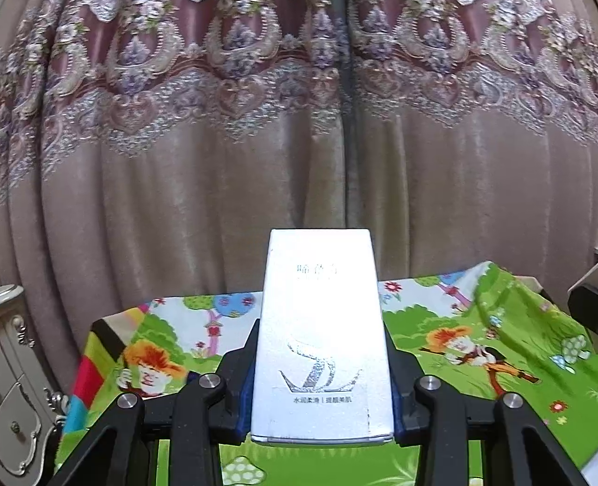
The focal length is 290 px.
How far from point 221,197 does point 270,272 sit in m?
0.563

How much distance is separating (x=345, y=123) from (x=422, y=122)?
19.6cm

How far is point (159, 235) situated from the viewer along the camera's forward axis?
630mm

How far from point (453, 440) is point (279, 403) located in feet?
0.163

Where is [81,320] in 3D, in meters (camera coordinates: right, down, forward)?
(-0.550, 0.188, 0.551)

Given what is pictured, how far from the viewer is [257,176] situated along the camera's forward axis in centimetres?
62.3

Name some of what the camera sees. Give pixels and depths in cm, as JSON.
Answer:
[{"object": "cartoon-print cloth", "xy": [486, 340], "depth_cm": 48.1}, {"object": "curtain", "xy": [229, 161], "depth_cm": 60.6}, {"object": "tall silver box", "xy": [323, 334], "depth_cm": 8.9}]

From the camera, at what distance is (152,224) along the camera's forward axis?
0.615 meters

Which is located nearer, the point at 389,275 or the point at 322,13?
the point at 322,13

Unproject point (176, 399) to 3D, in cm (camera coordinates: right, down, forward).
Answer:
(-3.6, 4.4, 6.8)

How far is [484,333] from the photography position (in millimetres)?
502

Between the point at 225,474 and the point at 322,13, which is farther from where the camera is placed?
the point at 322,13

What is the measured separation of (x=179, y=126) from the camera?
62.0 cm

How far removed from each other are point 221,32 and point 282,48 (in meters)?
0.158

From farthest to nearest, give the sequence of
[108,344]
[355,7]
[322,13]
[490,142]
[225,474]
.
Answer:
[490,142] > [355,7] > [322,13] > [108,344] > [225,474]

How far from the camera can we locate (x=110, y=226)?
0.570 m

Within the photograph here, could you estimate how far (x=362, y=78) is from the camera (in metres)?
0.579

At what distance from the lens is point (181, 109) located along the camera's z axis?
0.617 metres
